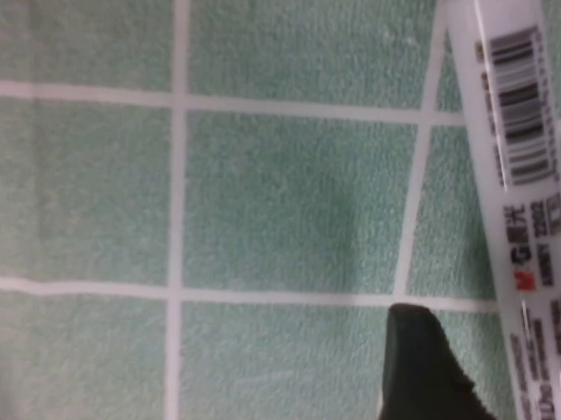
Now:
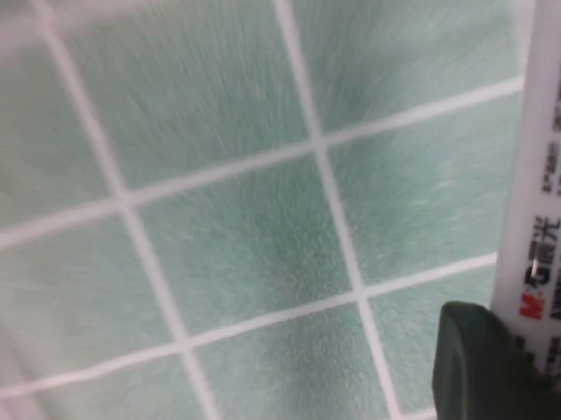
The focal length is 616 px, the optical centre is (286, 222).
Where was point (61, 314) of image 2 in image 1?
[39, 206]
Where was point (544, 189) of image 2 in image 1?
moved
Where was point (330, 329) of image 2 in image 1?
[349, 333]
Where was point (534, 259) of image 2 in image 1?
moved
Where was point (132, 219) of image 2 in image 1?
[177, 123]
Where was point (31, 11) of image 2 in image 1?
out of view
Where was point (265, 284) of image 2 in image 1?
[299, 257]
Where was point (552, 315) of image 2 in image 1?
moved
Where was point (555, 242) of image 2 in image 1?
moved
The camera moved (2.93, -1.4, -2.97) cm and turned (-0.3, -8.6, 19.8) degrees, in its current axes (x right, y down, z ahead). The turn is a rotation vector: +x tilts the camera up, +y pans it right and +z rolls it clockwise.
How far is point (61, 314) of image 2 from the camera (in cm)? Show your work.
Match in image 1: (39, 206)
Lens distortion: small
Without the rotation = (39, 206) rotated by (0.3, 8.6, -19.8) degrees = (147, 269)
Disparity in x = 147 - 61 = 86 px
Pixels from centre = 147 - 286 = -139 px
Depth = (focal length * move right - pixels from centre * move ahead) / disparity = (616 * 2.93 - (-139) * (-2.97)) / 86 = (1804.88 - 412.83) / 86 = 1392.05 / 86 = 16.2 cm
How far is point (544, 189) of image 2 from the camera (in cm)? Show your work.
Match in image 1: it moved, so can't triangulate
Depth by eye: about 9.7 cm
